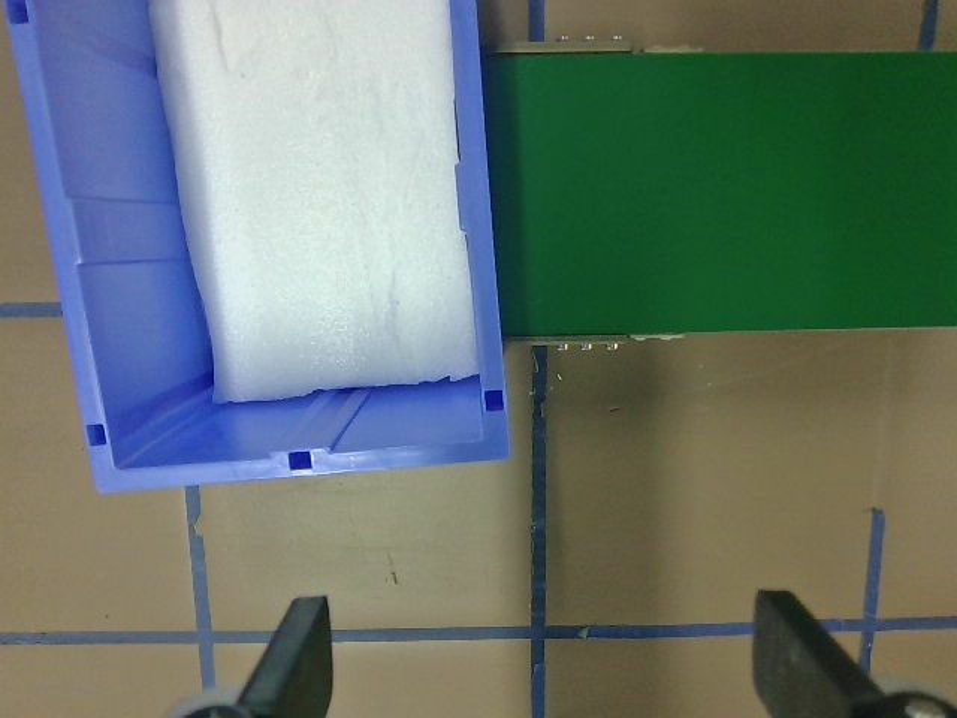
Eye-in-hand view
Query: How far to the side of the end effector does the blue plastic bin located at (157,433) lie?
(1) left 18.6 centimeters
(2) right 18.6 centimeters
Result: (1)
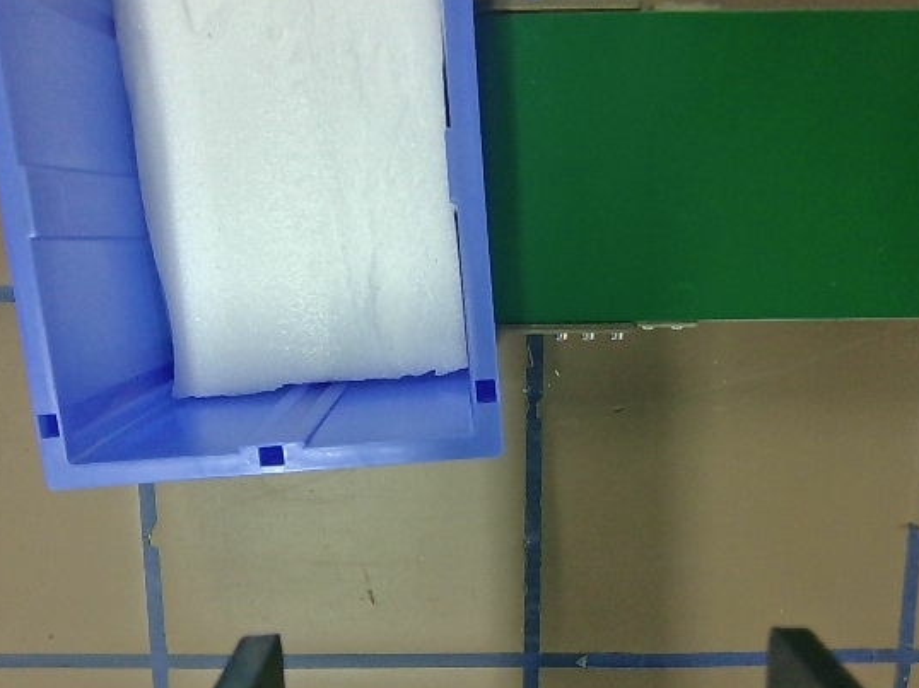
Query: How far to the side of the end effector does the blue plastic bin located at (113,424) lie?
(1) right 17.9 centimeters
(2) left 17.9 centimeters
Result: (2)
